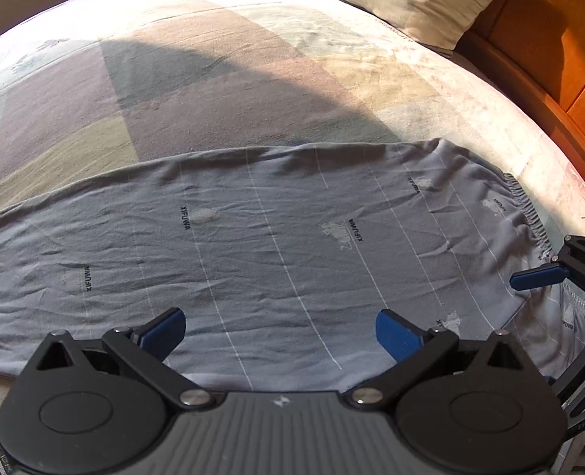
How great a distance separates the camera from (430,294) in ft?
0.659

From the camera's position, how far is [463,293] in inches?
8.08

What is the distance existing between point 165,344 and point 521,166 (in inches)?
19.04

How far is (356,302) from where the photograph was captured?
7.50 inches

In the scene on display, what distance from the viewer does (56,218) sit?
17.8 cm

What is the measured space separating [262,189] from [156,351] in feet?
0.481

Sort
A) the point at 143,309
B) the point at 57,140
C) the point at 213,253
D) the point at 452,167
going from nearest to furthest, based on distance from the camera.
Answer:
the point at 143,309, the point at 213,253, the point at 57,140, the point at 452,167

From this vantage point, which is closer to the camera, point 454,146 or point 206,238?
point 206,238

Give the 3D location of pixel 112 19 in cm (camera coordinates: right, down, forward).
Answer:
(-35.2, -44.1, 37.7)

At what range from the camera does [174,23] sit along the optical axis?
1.181ft

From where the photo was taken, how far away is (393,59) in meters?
0.392

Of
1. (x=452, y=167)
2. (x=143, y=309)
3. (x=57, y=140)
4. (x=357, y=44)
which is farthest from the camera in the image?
(x=357, y=44)

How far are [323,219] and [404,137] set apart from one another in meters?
0.154

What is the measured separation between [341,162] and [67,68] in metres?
0.413

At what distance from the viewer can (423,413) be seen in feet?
0.164

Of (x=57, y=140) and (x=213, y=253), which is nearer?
(x=213, y=253)

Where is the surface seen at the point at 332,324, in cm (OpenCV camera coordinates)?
(2.6, 5.6, 18.1)

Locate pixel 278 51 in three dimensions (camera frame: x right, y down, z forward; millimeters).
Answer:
(-17, -248, 334)

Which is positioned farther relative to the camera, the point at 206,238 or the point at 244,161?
the point at 244,161

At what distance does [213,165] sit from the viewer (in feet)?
0.721

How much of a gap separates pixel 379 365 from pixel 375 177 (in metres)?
0.157

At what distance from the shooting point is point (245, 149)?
0.749ft

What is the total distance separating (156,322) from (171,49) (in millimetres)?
367
